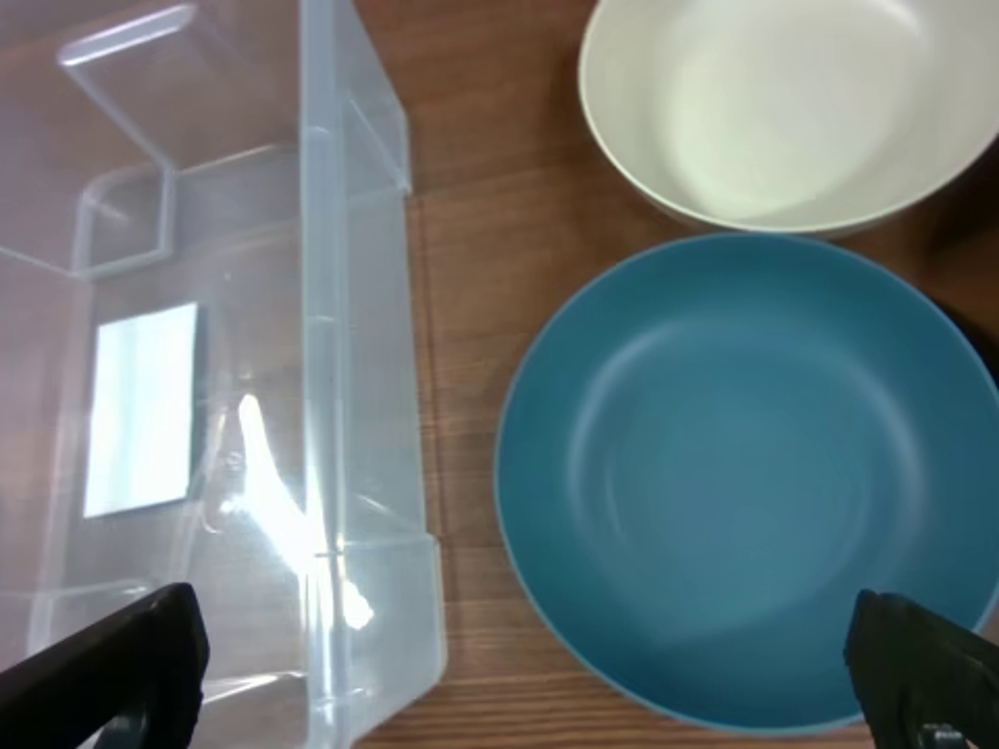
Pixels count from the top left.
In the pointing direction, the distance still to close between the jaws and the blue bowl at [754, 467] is 19.4cm.
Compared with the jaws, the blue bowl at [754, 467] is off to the right.
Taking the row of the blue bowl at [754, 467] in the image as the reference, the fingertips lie below it.
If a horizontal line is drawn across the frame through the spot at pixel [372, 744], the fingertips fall above it.
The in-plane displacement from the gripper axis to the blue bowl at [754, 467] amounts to 9.6cm to the right and 9.8cm down.
